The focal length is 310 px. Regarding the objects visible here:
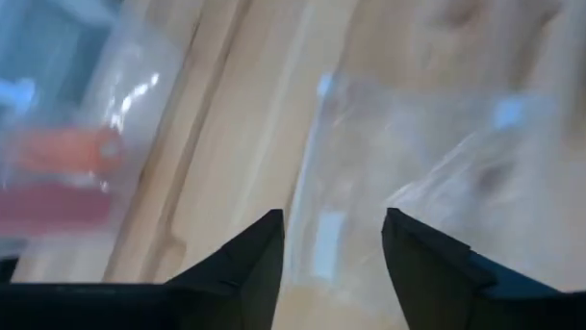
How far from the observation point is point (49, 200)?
24.8cm

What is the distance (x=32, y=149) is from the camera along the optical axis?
0.853 feet

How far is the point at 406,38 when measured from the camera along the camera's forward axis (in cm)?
24.3

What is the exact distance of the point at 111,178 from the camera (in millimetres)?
300

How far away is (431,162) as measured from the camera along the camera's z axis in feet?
0.712

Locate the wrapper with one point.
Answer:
(408, 175)

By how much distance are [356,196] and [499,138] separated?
0.103 metres

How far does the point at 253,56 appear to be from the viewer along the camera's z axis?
0.974 ft

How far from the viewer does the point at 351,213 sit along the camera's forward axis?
0.231m

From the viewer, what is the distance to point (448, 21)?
0.233 meters

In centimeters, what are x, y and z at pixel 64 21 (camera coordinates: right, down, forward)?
(-24.7, -15.5, 33.7)

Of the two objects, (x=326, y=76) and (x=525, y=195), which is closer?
(x=525, y=195)

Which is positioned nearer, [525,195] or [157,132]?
[525,195]

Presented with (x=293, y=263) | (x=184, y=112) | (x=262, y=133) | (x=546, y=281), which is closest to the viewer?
(x=546, y=281)

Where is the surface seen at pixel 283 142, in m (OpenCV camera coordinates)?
(-0.008, -0.019, 0.265)

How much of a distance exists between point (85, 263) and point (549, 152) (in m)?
0.418

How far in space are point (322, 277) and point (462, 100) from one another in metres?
0.162

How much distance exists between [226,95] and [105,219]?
0.171 meters
